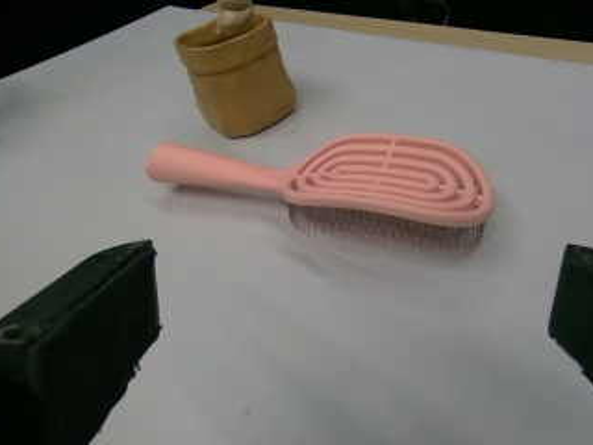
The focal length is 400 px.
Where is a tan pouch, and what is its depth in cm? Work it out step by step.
Position in the image: (236, 78)
Edge pixels: (225, 38), (260, 129)
Size in the image = √((260 − 225)² + (129 − 38)²) = 97 px
True size ≈ 7.5 cm
Distance from the camera = focal length × true size ÷ size in the image = 400 × 7.5 ÷ 97 = 30.9 cm
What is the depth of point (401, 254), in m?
0.222
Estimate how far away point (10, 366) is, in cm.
5.3
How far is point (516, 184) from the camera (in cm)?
24.3
